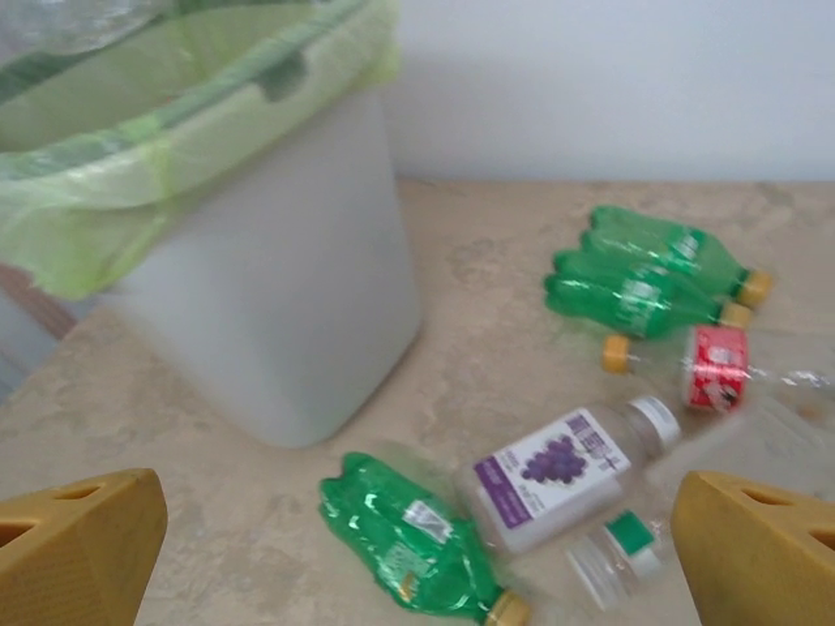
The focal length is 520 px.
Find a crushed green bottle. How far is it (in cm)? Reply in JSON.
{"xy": [411, 543], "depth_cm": 33.6}
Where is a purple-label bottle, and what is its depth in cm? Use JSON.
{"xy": [562, 472], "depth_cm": 34.3}
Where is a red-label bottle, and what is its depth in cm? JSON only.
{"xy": [718, 371], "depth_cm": 35.2}
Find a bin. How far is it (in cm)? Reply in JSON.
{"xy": [273, 314], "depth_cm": 32.6}
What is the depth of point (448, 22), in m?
0.560
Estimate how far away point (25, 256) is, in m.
0.235
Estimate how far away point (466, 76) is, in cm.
59.7
